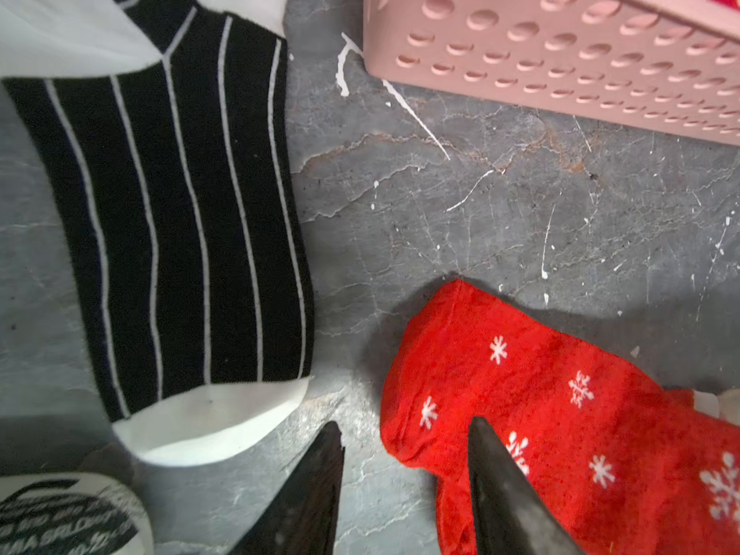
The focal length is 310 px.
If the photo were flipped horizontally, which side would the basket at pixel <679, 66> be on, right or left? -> left
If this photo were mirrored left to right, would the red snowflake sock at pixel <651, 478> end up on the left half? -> yes
